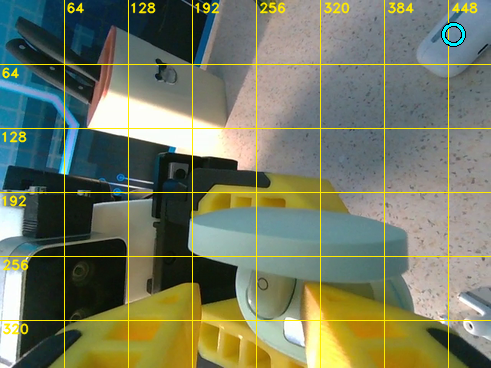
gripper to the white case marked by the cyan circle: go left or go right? right
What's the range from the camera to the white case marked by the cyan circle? ~233 millimeters
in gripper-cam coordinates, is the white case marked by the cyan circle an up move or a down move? up
